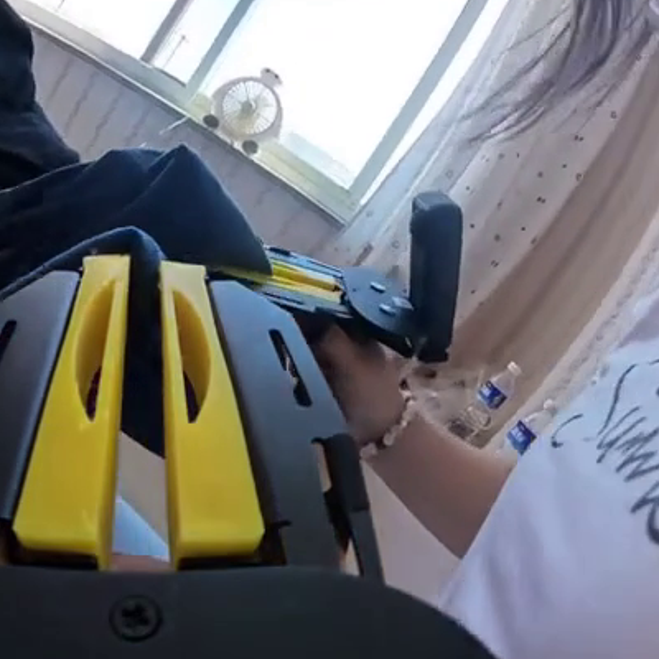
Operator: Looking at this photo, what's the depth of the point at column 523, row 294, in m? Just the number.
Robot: 1.84
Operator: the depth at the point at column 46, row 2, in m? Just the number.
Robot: 1.58
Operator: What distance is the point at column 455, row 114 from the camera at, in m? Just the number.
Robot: 1.65
